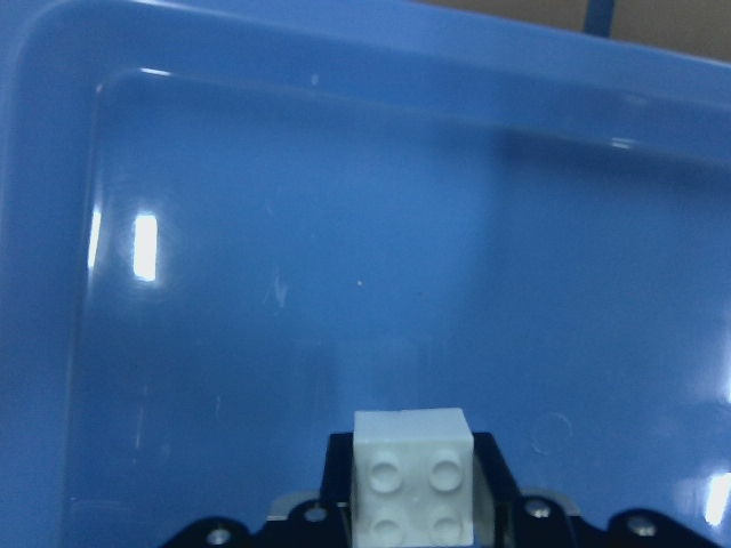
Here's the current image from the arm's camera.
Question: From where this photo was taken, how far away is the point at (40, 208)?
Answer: 0.153 metres

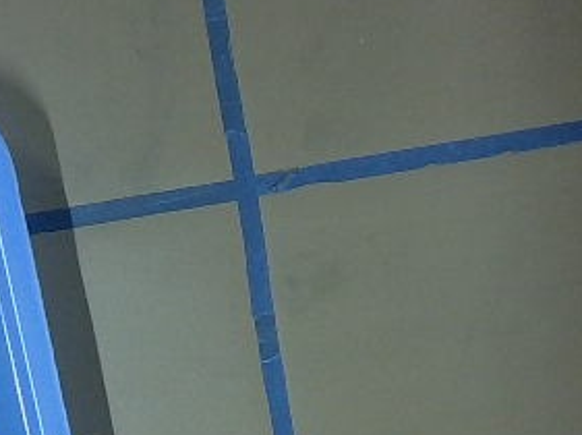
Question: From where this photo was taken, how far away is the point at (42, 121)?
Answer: 0.436 metres

